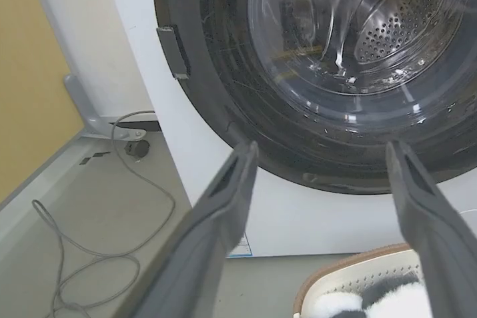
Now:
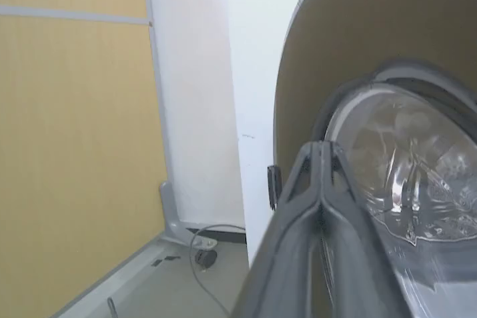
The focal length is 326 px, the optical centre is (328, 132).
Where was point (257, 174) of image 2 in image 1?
[146, 38]
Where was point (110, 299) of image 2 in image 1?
[36, 200]
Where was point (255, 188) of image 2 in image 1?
[149, 56]
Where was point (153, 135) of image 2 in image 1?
[35, 19]
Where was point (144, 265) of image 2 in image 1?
[71, 165]
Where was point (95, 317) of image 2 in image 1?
[29, 219]
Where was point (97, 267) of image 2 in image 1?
[13, 173]
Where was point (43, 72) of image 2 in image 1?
out of view
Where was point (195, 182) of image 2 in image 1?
[106, 71]
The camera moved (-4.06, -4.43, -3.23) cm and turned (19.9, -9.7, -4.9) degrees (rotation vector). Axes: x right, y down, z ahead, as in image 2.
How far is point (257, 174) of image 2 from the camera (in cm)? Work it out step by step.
Match in image 1: (146, 38)
Lens distortion: small
With the camera's turn undone = (146, 38) rotated by (-19.9, 9.7, 4.9) degrees = (222, 145)
Shift in x = 222 − 257 = -35 px
Pixels from centre = 222 − 328 = -106 px
Depth = (focal length × move right − pixels from centre × move ahead) ÷ shift = (326 × (-4.06) − (-106) × (-3.23)) ÷ (-35) = (-1323.56 − 342.38) ÷ (-35) = -1665.94 ÷ (-35) = 47.6 cm
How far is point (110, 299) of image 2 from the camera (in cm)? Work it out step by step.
Match in image 1: (36, 200)
Lens distortion: too large to triangulate
Estimated depth ≈ 89.6 cm
